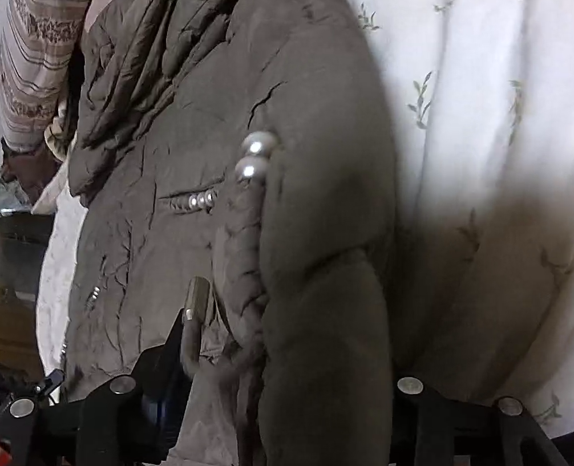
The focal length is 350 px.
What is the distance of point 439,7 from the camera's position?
11.2 centimetres

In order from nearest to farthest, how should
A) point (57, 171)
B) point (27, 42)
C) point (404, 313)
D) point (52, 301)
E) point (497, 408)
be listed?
point (497, 408) < point (404, 313) < point (27, 42) < point (52, 301) < point (57, 171)

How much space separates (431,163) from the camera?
0.105 meters

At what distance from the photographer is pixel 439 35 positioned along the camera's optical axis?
0.110 metres

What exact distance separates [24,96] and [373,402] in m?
1.048

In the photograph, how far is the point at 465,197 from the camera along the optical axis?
0.096 meters

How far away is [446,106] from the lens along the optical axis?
0.103 m

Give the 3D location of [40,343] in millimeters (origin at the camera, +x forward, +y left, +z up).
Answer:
(724, 642, -297)

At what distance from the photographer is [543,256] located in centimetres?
7.8

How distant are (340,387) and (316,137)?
2.68 inches

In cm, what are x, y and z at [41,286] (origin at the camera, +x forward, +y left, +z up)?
(84.7, 72.5, -16.5)

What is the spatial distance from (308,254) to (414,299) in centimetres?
5.0

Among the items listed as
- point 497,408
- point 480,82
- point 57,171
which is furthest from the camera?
point 57,171

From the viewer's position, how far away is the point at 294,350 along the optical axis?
0.258ft

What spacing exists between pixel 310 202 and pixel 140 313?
8.00 inches

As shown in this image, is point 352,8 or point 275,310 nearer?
point 275,310

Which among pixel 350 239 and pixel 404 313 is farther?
pixel 404 313

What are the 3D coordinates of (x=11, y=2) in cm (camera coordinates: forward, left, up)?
(55.4, 71.7, 61.5)

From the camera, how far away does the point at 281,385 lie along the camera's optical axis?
0.075 meters

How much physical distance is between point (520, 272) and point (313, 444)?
72mm

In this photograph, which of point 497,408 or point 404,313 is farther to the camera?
point 404,313

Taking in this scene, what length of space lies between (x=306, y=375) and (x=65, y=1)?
82.6 centimetres

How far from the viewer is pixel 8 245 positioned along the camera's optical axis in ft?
3.698
